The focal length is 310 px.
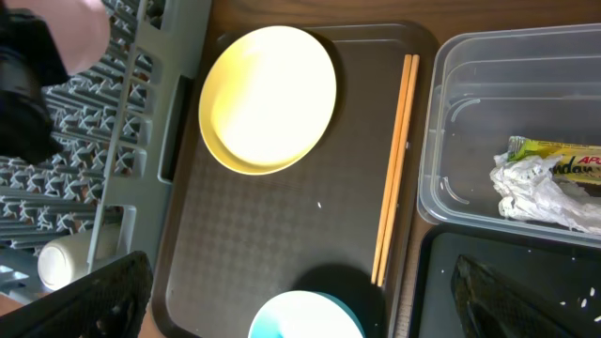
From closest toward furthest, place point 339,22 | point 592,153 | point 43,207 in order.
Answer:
point 592,153
point 339,22
point 43,207

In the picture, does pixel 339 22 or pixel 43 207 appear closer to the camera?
pixel 339 22

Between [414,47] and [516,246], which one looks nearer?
[516,246]

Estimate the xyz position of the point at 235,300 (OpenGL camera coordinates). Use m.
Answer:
(-0.074, -0.159, -0.361)

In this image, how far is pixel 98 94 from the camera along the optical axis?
0.48 metres

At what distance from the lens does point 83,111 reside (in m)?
0.50

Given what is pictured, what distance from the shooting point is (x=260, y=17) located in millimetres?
411

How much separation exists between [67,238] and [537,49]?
1.679ft

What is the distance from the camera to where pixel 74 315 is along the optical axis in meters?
0.07

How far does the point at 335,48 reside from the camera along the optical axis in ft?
1.18

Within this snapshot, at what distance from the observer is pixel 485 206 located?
0.28m

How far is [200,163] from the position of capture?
0.41 meters

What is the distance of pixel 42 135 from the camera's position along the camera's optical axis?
0.24m

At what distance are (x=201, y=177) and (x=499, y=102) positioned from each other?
34.8 cm

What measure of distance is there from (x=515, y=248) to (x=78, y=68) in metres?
0.47

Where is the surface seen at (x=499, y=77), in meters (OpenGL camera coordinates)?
(0.186, 0.083, -0.279)

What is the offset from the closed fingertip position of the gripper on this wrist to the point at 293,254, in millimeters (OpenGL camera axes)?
(-5, -63, -247)

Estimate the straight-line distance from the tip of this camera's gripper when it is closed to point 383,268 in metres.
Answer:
0.23

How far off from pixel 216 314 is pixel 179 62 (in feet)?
1.08

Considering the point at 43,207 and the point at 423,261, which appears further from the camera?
the point at 43,207

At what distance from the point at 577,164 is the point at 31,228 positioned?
0.72m

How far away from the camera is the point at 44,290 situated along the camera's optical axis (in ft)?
1.28

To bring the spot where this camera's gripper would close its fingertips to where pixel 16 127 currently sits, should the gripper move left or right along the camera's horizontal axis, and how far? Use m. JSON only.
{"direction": "left", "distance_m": 0.207}

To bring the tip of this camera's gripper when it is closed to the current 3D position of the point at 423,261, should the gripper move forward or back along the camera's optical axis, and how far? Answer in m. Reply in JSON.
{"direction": "forward", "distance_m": 0.194}

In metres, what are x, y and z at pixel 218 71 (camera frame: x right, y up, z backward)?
(-0.105, 0.127, -0.402)

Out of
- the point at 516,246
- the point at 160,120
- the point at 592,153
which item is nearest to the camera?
the point at 592,153

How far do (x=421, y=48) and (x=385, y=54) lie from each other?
0.04m
